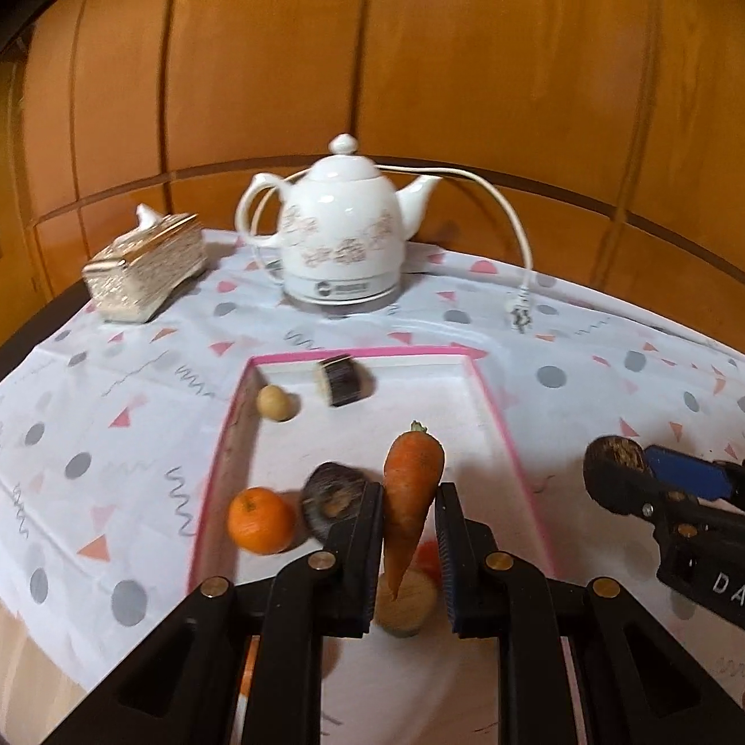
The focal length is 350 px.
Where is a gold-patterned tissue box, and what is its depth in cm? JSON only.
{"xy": [148, 273], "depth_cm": 33.3}
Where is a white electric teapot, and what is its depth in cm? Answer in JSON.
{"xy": [348, 236], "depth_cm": 31.9}
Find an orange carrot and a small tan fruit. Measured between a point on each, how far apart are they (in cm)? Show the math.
Orange carrot: at (411, 494), depth ≈ 11.1 cm
Small tan fruit: at (274, 402), depth ≈ 24.5 cm
Difference across the image ≈ 10.2 cm
Depth difference = 24.5 − 11.1 = 13.4 cm
Total distance = √(difference across the image² + depth difference²) = √(10.2² + 13.4²) = 16.8 cm
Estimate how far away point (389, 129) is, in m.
0.367
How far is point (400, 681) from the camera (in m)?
0.133
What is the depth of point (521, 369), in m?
0.321
